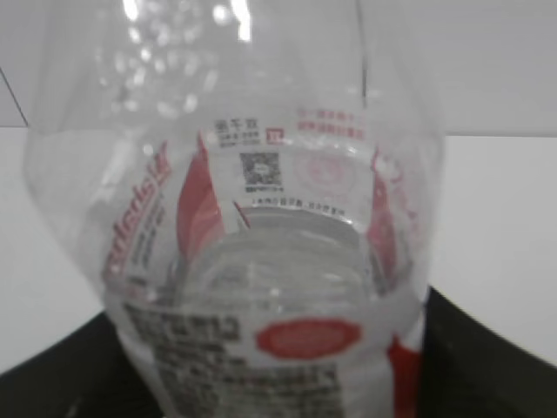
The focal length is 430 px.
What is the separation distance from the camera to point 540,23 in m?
0.293

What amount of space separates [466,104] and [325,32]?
12.5cm

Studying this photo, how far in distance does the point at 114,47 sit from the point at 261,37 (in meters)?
0.141

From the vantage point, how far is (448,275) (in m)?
0.229

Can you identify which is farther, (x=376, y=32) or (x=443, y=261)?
(x=376, y=32)

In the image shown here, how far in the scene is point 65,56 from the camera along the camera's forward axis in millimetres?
412

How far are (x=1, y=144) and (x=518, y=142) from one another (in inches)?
19.62

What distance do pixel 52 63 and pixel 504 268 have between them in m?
0.426

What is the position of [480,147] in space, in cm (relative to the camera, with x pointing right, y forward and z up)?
(15.2, 32.6, 3.4)

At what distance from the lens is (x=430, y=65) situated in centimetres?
33.0

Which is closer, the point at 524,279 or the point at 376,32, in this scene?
the point at 524,279

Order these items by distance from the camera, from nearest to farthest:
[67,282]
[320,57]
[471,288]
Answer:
[471,288] < [67,282] < [320,57]

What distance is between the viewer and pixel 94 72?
1.349ft

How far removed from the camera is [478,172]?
0.988 ft

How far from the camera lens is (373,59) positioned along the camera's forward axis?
1.107 ft

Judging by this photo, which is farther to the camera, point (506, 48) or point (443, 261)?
point (506, 48)

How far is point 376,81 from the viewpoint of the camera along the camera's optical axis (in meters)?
0.347

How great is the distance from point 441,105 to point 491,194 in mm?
98

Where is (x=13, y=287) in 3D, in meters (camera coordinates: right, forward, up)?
(-0.171, 0.275, -0.060)

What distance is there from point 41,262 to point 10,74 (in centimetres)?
26.3

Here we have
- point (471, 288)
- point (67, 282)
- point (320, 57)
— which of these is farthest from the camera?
point (320, 57)

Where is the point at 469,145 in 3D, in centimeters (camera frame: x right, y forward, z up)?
(14.5, 33.0, 3.6)

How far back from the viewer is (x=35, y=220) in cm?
33.5
